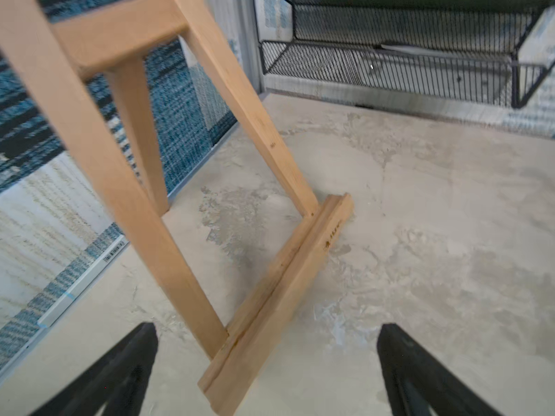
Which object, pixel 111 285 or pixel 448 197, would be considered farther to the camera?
pixel 448 197

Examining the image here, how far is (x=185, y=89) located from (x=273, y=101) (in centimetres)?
16.9

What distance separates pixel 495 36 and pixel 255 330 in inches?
17.14

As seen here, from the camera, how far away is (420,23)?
0.326 m

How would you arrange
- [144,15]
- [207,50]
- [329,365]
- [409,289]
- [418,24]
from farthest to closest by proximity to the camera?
[418,24] > [409,289] > [329,365] > [207,50] > [144,15]

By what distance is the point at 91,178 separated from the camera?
0.338ft

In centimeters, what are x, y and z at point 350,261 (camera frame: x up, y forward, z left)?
(-5.2, 24.7, -7.5)

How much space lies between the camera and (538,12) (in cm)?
26.9

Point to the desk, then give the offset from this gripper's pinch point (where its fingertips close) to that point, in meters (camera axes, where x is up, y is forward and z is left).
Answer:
(434, 216), offset (0.039, 0.176, -0.181)

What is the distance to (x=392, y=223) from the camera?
271 mm

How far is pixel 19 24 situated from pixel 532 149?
0.504m

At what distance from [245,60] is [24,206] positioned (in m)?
0.416

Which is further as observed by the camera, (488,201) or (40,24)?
(488,201)

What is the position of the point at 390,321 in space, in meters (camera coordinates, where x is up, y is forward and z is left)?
(-0.093, 0.211, -0.099)

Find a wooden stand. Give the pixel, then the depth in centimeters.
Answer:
(275, 295), 17.8 centimeters

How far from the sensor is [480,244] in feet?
0.815

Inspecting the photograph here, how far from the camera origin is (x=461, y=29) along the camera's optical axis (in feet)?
1.025

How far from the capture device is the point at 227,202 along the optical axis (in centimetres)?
30.9

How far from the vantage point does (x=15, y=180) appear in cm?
21.7
